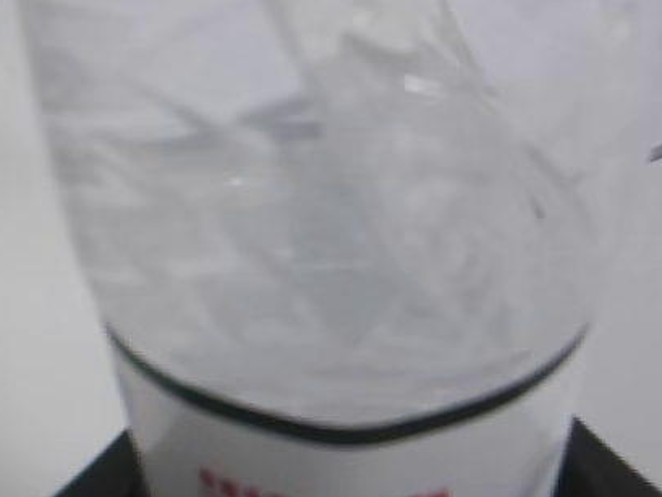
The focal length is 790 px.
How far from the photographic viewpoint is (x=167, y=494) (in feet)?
0.308

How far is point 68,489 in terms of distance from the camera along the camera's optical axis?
0.287 feet

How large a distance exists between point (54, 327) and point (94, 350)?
2.1cm

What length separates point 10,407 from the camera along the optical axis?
0.291 metres

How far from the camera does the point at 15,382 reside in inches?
11.70

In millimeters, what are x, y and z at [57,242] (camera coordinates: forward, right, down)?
(344, -116, -3)

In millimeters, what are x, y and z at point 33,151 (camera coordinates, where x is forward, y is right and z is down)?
(355, -130, -42)

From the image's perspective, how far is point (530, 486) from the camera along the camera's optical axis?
98 mm

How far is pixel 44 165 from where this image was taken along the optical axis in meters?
0.356

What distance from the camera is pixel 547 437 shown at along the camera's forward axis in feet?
0.317

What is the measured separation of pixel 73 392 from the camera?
0.318 m

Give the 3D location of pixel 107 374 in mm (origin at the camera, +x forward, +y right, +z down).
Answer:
(337, -94, 53)

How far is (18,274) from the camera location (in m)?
0.319
